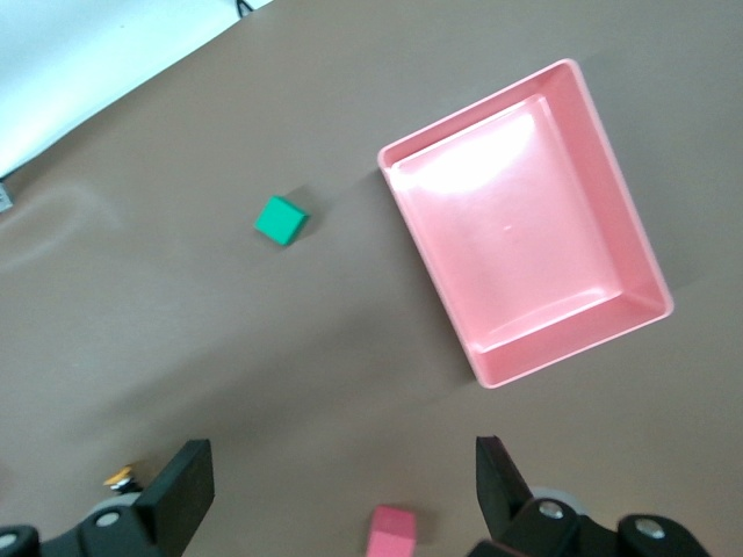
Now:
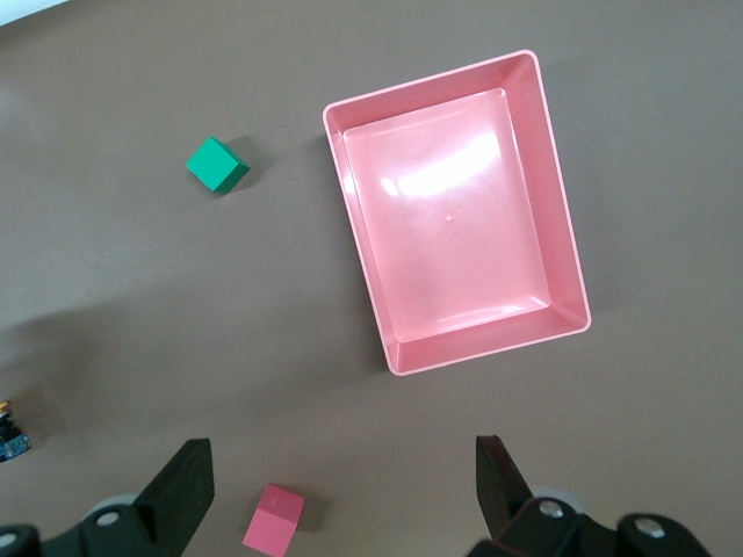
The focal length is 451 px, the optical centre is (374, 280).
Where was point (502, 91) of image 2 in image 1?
[540, 96]
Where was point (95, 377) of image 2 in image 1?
[203, 432]
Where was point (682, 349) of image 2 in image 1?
out of view
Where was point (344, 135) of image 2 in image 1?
[396, 168]
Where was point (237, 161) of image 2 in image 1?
[300, 213]
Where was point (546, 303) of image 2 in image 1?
[618, 291]
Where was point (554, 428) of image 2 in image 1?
[646, 410]
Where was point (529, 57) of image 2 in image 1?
[567, 65]
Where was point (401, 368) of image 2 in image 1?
[491, 380]
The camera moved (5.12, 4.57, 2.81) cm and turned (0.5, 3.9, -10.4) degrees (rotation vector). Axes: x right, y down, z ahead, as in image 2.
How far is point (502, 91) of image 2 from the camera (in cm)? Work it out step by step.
Match in image 1: (540, 96)
Lens distortion: small
Without the rotation = (540, 96) rotated by (-0.5, -3.9, 10.4) degrees = (535, 134)
Parallax in y = 134 - 91 = 43 px
Pixels from centre = 134 - 280 = -146 px
Depth = (focal length × move down - pixels from centre × move ahead) / parallax = (451 × 4.57 - (-146) × 2.81) / 43 = (2061.07 - (-410.26)) / 43 = 2471.33 / 43 = 57.5 cm
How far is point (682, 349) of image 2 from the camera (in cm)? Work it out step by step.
Match in image 1: out of view, so can't triangulate
Depth by eye ≈ 61.0 cm
